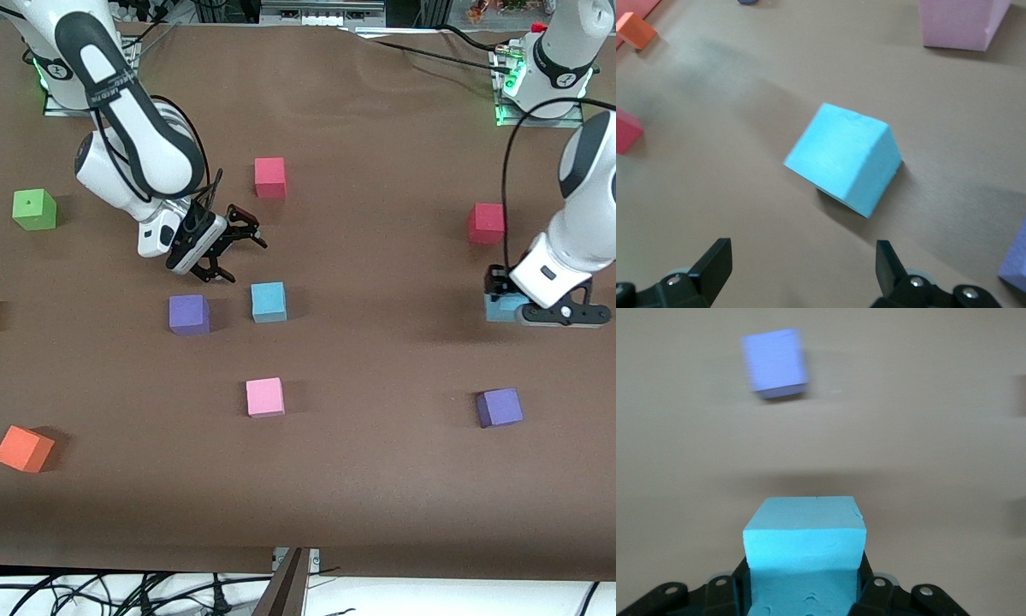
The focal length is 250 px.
> How far back from the lens is the spot at (704, 159)?
[a] 0.342 m
[b] 0.043 m
[c] 0.086 m
[d] 0.171 m
a
> How far back from the lens is the block near (843, 157)?
[a] 1.583 m
[b] 0.758 m
[c] 0.174 m
[d] 0.363 m
c
> How far back from the lens is the spot at (735, 33)?
[a] 0.463 m
[b] 0.308 m
[c] 0.204 m
a
> How far back from the lens is the spot at (946, 138)?
[a] 1.484 m
[b] 0.405 m
[c] 0.212 m
[d] 0.775 m
c
> How far back from the lens is the spot at (961, 89)?
[a] 0.225 m
[b] 0.323 m
a
> How far back from the lens is the spot at (1014, 268)?
[a] 0.206 m
[b] 0.143 m
[c] 0.099 m
b
> Which is further into the scene, the spot at (751, 135) or the spot at (694, 9)?
[a] the spot at (751, 135)
[b] the spot at (694, 9)
b
